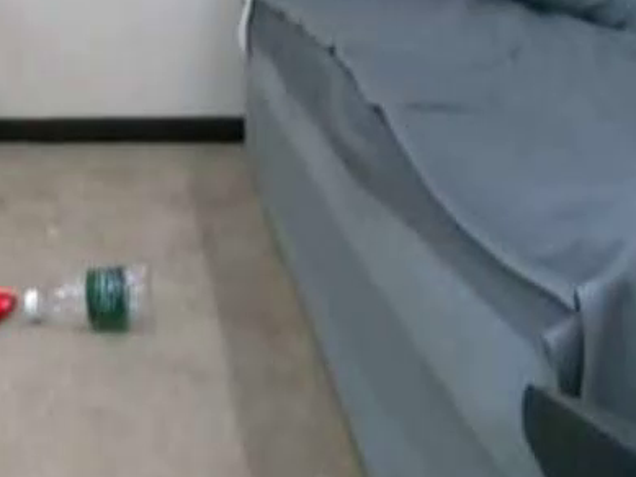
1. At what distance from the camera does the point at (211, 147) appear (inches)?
About 74.8 inches.
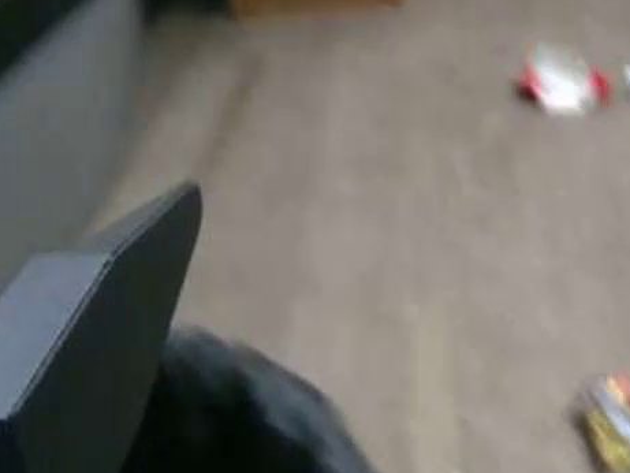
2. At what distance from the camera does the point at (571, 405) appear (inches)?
About 24.3 inches.
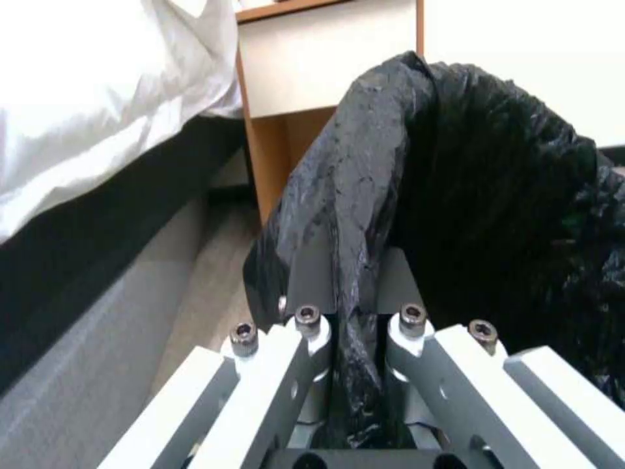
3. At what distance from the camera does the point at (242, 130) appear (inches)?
About 36.0 inches.
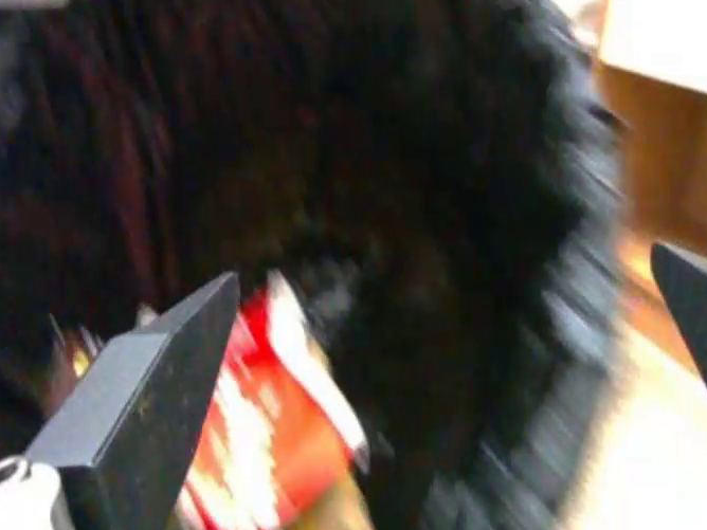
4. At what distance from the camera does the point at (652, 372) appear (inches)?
About 26.0 inches.
